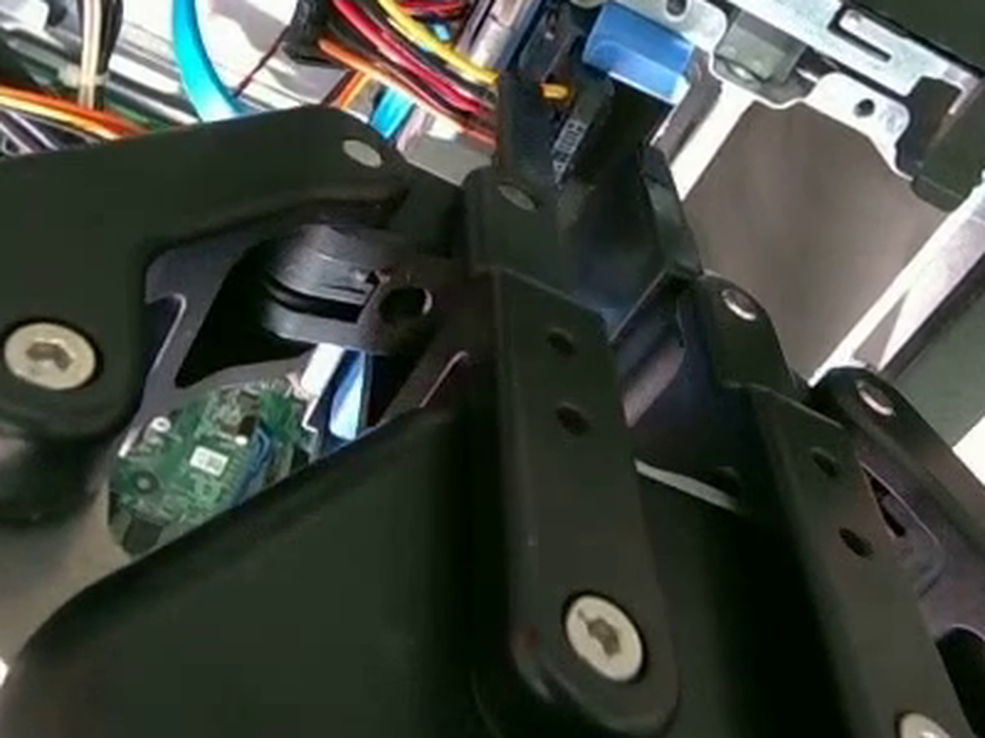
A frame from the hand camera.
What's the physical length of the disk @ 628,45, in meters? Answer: 0.016 m
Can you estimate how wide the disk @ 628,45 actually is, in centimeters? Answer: 1.0 cm
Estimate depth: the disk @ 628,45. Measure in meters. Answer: 0.149 m
